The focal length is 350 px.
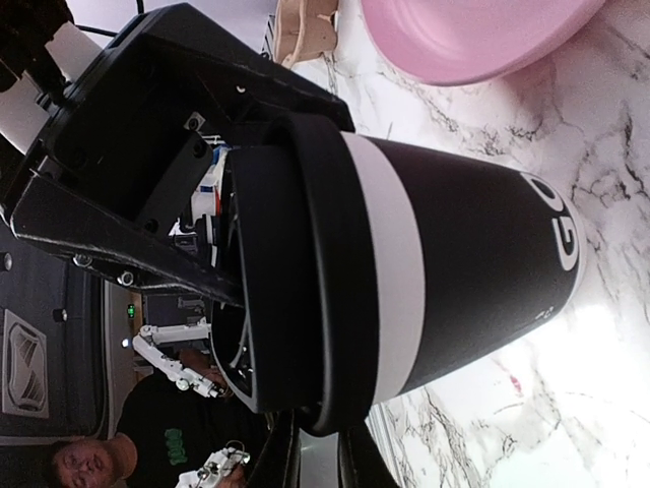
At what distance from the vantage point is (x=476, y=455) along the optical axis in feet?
0.525

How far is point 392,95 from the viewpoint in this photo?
0.226 metres

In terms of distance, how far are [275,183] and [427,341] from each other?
0.158 feet

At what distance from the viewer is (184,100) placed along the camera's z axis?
0.428ft

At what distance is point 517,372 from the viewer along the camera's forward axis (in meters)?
0.139

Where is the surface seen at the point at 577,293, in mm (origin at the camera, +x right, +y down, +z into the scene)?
(103, 20, 111)

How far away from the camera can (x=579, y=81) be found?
0.324ft

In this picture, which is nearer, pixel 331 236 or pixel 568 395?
pixel 331 236

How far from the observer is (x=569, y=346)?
11.3 centimetres

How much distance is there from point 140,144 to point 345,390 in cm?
11.7

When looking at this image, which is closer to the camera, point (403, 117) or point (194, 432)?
point (403, 117)

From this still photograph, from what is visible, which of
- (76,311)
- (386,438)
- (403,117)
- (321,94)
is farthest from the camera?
(76,311)

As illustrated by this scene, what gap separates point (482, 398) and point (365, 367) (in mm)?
133

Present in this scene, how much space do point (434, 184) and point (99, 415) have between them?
4.123 meters

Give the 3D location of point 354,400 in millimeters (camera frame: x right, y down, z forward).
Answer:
(8, 35, 71)

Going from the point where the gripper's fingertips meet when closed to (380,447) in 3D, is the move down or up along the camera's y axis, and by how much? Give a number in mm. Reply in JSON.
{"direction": "down", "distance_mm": 133}

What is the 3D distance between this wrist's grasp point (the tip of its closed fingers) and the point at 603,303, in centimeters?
11.0

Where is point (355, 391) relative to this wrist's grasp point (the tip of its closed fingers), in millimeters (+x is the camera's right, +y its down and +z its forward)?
(7, -20, -23)

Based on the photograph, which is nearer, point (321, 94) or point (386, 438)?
point (321, 94)

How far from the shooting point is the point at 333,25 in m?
0.302

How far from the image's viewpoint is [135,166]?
0.125 m

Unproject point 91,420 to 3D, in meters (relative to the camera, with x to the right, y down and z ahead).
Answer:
(-2.338, 1.854, 2.792)

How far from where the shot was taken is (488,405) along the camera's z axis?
15.7cm

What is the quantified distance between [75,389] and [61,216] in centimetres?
387.0

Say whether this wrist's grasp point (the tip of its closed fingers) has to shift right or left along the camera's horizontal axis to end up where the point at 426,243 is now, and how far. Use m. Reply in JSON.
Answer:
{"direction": "right", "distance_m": 0.022}

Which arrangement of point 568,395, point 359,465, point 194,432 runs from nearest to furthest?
point 359,465 → point 568,395 → point 194,432
